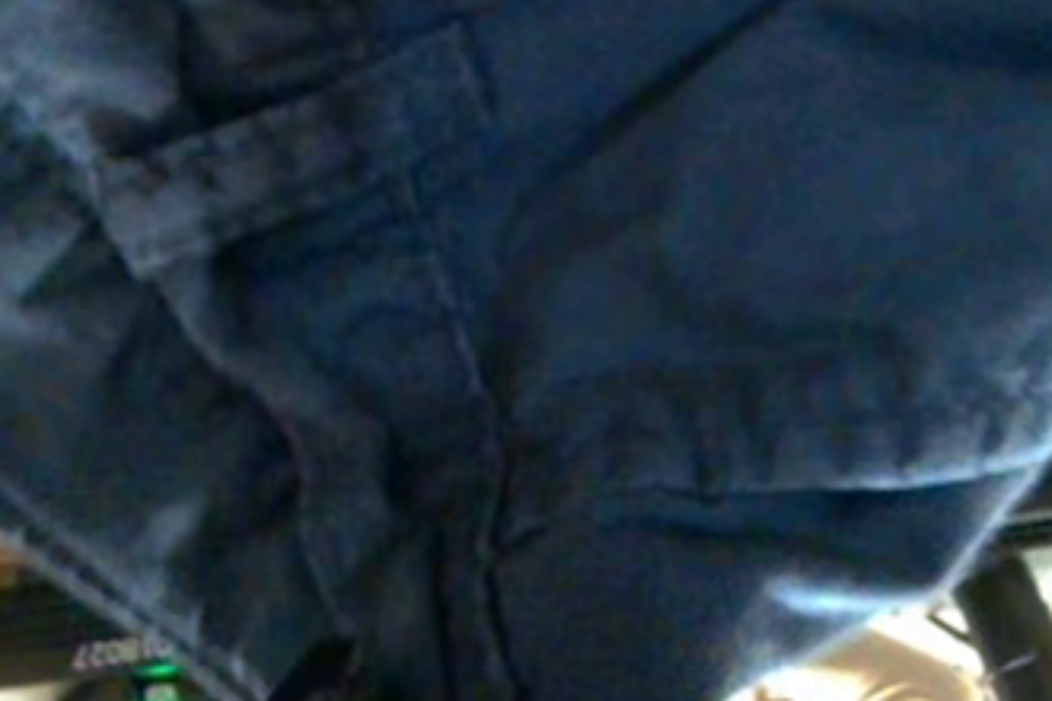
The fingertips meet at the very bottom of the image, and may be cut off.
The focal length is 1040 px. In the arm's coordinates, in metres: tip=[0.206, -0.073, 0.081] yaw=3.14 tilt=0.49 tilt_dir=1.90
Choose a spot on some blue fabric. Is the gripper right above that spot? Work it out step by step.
Blue fabric: at (479, 183)
Going straight down, the gripper lands at: (382, 130)
Error right in the picture: about 0.013 m
Error up in the picture: about -0.009 m
Picture right, in the arm's axes = (cos(yaw), sin(yaw)) = (cos(3.14), sin(3.14)) = (-1.000, 0.002)
Picture up, in the arm's axes = (-sin(yaw), cos(yaw)) = (-0.002, -1.000)
Move = error right * picture right + error up * picture up = 0.013 * (-1.000, 0.002) + (-0.009) * (-0.002, -1.000) = (-0.013, 0.009) m
Target = tip + move = (0.206, -0.073) + (-0.013, 0.009) = (0.193, -0.064) m
Length of the move = sqrt((-0.013)^2 + 0.009^2) = 0.016 m
Lined up (within 0.02 m)? 0.016 < 0.02, so yes
